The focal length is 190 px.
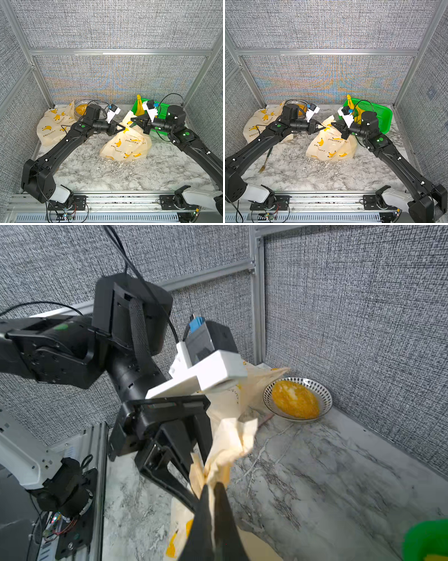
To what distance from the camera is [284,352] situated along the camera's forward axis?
0.823m

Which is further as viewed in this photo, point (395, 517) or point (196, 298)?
point (196, 298)

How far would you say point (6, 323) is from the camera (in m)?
0.197

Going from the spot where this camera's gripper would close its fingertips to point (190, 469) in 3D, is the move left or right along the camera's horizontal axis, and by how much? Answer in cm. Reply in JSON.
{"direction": "left", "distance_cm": 2.1}

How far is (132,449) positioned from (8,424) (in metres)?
0.336

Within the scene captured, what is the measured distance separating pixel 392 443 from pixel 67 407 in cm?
102.5

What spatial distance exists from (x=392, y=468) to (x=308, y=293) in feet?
1.647

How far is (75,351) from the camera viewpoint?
7.62 inches

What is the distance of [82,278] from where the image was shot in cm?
52.2

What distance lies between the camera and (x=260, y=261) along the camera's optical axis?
2.347 ft

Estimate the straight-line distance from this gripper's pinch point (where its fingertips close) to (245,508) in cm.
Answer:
39.3

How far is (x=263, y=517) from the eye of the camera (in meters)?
0.414

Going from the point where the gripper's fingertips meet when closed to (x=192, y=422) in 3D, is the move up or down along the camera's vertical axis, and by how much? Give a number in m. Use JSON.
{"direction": "up", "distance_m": 0.021}

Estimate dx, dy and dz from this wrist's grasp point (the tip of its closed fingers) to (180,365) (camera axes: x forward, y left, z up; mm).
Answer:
(61, 32, 70)

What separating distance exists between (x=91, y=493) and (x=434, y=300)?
87.1cm

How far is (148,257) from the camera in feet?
1.882

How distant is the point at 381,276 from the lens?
0.432 metres

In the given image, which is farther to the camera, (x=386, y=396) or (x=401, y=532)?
(x=386, y=396)

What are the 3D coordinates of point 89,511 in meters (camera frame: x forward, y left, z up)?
(0.459, 0.338, -0.278)

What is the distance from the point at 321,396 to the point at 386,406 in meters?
0.163

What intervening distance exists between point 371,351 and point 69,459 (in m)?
0.789

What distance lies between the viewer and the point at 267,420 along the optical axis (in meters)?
0.627

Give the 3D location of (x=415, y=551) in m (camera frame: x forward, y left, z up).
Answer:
(0.272, -0.256, -0.198)

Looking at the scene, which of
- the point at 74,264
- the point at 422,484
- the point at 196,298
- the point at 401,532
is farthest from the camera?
the point at 196,298

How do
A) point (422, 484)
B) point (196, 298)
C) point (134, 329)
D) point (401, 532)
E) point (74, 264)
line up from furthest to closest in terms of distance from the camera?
point (196, 298) > point (74, 264) > point (422, 484) > point (401, 532) > point (134, 329)

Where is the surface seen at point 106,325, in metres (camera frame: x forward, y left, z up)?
(0.192, 0.125, 0.067)

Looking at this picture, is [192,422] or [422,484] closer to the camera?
[192,422]
